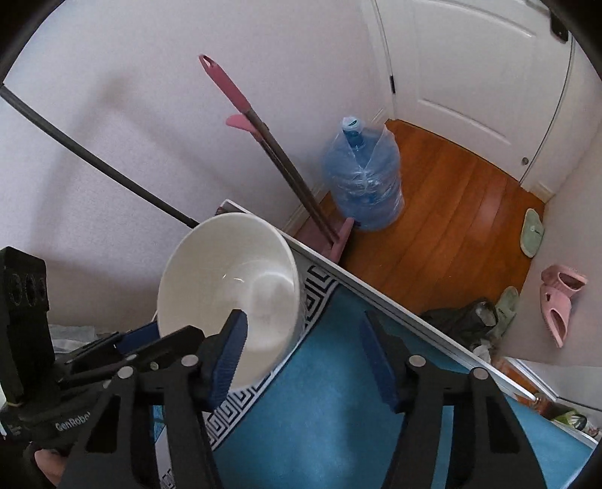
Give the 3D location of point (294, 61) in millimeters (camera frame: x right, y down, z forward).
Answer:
(-24, -589, 516)

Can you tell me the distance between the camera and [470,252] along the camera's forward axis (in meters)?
0.745

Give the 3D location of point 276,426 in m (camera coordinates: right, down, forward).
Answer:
(-0.020, 0.131, 0.141)

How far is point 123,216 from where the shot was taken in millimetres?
447

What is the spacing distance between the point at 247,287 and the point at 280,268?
0.032 m

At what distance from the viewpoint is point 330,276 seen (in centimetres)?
15.9

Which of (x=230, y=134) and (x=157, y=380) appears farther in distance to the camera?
(x=230, y=134)

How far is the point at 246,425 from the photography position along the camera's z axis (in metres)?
0.149

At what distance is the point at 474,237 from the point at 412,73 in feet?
2.500

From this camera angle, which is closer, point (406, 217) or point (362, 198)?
point (362, 198)

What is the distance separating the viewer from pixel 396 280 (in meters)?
0.833

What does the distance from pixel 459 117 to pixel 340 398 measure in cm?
116.7

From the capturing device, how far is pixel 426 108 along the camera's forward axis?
83.6 cm

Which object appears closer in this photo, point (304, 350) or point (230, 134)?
point (304, 350)

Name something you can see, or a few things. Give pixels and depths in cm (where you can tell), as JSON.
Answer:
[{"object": "white empty bowl", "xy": [222, 278], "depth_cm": 17.7}, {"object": "blue water jug", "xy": [361, 184]}, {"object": "pink-handled mop", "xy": [263, 139], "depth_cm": 34.4}, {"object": "white door", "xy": [470, 75]}]

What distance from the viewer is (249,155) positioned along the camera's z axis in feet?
2.079

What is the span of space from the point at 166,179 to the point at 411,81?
1064mm

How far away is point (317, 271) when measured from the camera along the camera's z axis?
16.5 cm
